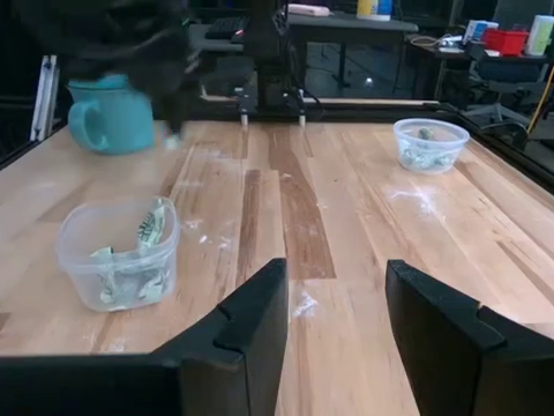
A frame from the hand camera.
Measured from the camera, the closer of point (528, 332) and point (5, 195) is point (528, 332).
Measured from the camera, the closer of point (19, 261) and point (429, 190) is point (19, 261).
Measured from the camera, the closer of point (332, 34) and point (69, 234) is point (69, 234).
Point (70, 203) sits 0.442 metres from the camera.
Between point (429, 190) and point (70, 203), the distance is 0.437 metres.
